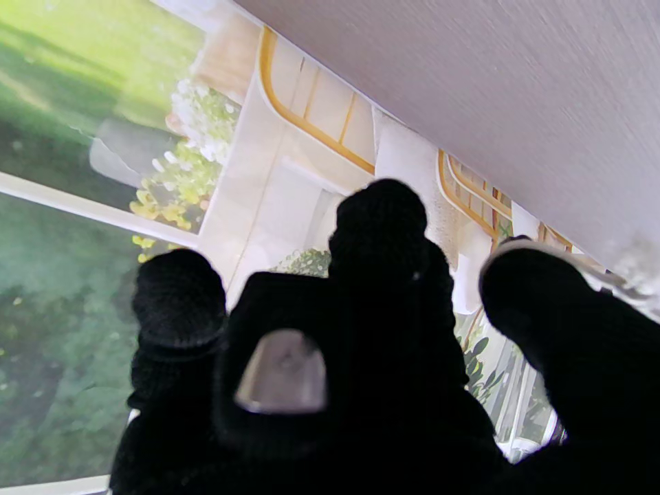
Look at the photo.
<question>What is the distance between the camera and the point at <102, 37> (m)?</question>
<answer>Around 0.269 m.</answer>
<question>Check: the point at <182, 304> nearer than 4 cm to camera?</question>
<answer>Nope</answer>
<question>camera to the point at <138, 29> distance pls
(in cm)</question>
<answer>Maybe 28.1 cm.</answer>
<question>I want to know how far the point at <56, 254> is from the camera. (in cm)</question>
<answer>Roughly 26.8 cm from the viewpoint.</answer>
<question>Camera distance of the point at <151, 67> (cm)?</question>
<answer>Estimated at 29.0 cm.</answer>
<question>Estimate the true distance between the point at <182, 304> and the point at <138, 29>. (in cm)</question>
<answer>Estimated: 29.8 cm.</answer>
